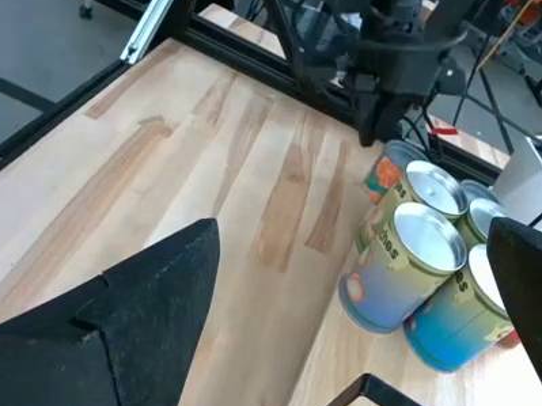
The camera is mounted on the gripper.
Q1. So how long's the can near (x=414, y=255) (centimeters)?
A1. 11.5cm

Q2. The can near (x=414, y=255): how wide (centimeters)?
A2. 6.1cm

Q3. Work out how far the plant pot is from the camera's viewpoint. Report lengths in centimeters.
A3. 59.0cm

